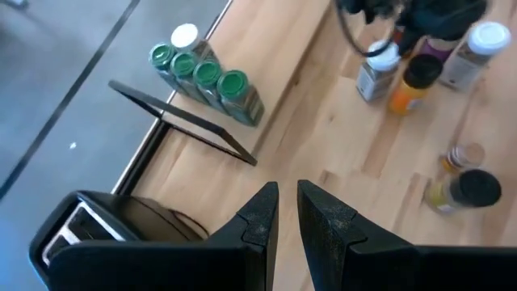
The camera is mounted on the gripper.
the green-capped jar at pixel column 243, row 103 real width: 5.1 centimetres
